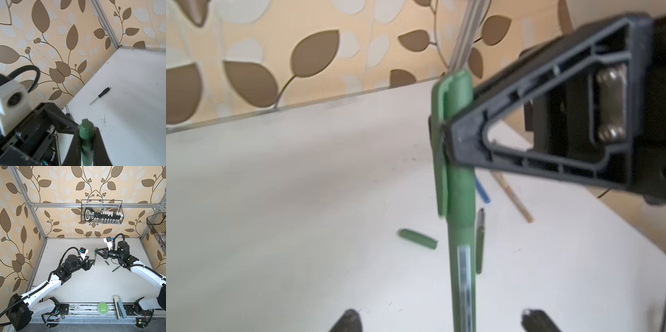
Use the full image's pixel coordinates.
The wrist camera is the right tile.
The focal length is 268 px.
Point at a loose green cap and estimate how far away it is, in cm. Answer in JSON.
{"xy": [418, 239], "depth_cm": 40.3}
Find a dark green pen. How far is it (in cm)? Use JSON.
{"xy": [461, 266], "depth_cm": 11.3}
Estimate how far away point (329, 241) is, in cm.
36.8
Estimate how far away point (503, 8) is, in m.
0.711
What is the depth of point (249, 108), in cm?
49.5
